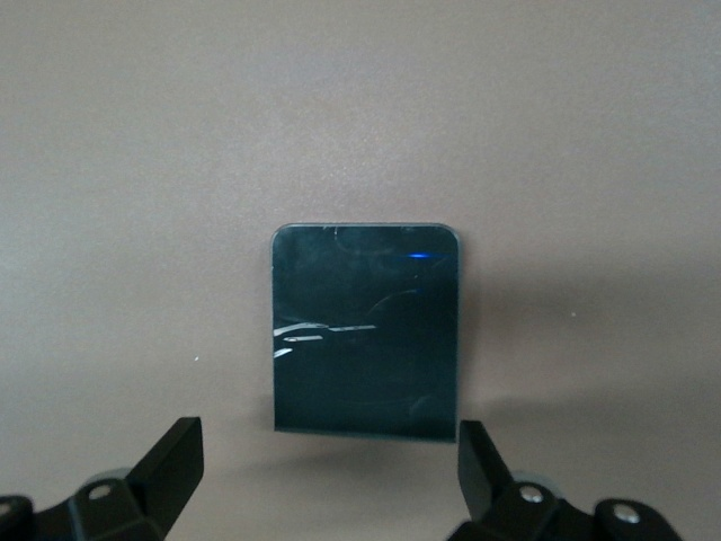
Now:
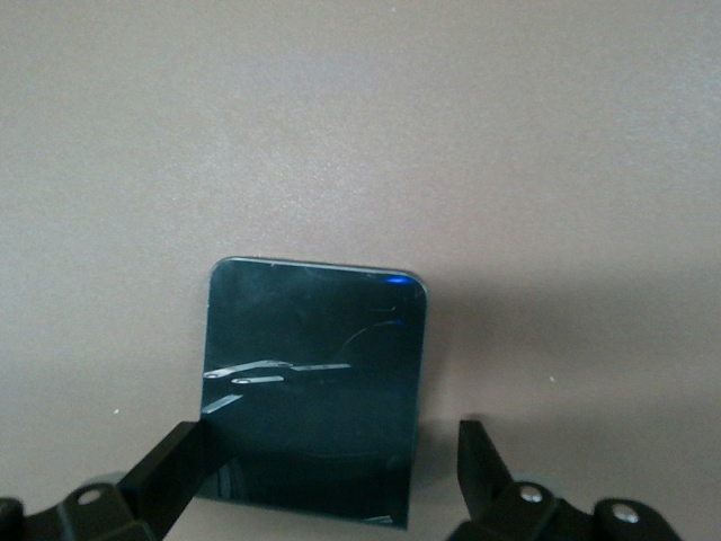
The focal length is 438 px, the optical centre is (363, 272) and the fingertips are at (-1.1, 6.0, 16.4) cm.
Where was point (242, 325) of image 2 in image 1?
[303, 281]
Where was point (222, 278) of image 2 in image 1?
[282, 243]
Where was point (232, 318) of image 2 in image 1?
[294, 276]
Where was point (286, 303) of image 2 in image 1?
[338, 260]
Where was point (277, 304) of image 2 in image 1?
[331, 261]
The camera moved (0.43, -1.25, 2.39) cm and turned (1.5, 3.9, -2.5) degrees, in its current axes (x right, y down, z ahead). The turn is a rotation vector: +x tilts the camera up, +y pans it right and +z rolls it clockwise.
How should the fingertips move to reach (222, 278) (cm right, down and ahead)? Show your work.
Same point in image 1: (282, 243)
Lens distortion: small
Without the rotation = (282, 243) rotated by (-1.5, -3.9, 2.5) degrees = (252, 250)
Disparity in x = 252 − 222 = 30 px
Pixels from centre = 252 − 363 = -111 px
Depth = (focal length × move right − pixels from centre × move ahead) ÷ disparity = (438 × 0.43 − (-111) × 2.39) ÷ 30 = (188.34 − (-265.29)) ÷ 30 = 453.63 ÷ 30 = 15.1 cm
Right of the camera = (x − centre x) × depth ÷ focal length = (222 − 363) × 15.1 ÷ 438 = -4.9 cm
Down from the camera = (y − centre y) × depth ÷ focal length = (278 − 272) × 15.1 ÷ 438 = 0.2 cm
From the fingertips = (right, down, depth) − fingertips = (-4.9, 0.2, 15.1) − (-1.1, 6.0, 16.4) = (-3.8, -5.8, -1.3) cm
Between the fingers? no
